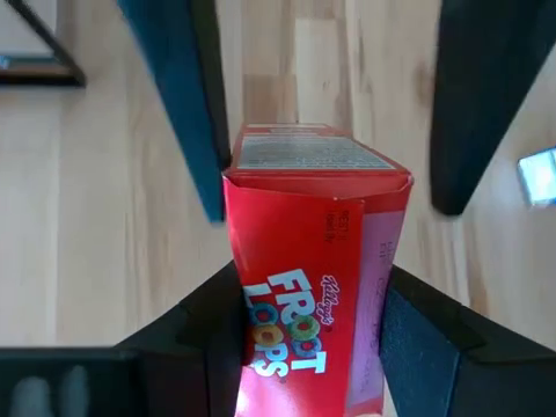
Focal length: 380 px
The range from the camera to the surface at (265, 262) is 3.2 in.
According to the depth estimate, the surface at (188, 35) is 2.8 in from the camera.
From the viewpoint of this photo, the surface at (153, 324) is 2.6 in away.
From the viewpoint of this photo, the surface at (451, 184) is 3.3 in away.
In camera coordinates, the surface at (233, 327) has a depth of 2.9 in.
